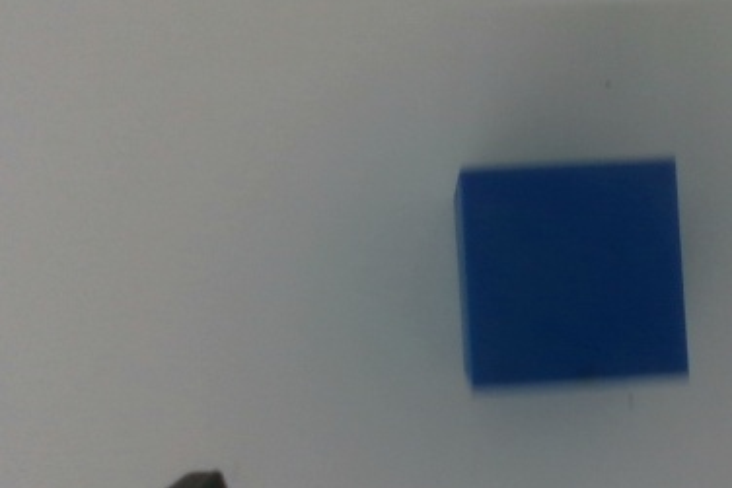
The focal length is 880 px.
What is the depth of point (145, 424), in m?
0.245
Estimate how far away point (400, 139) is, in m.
0.251
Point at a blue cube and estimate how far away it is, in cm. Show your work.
Location: (571, 271)
Endpoints: (459, 280), (683, 267)
Apparent size = √((683 − 459)² + (280 − 267)²) = 224 px
Real size ≈ 5.2 cm
Depth = focal length × real size ÷ apparent size = 880 × 5.2 ÷ 224 = 20.4 cm
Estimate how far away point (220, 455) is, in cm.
24.6
